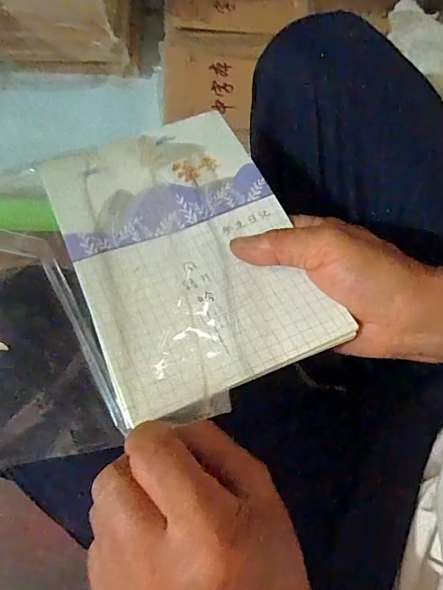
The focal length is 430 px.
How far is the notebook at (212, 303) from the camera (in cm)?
27.1
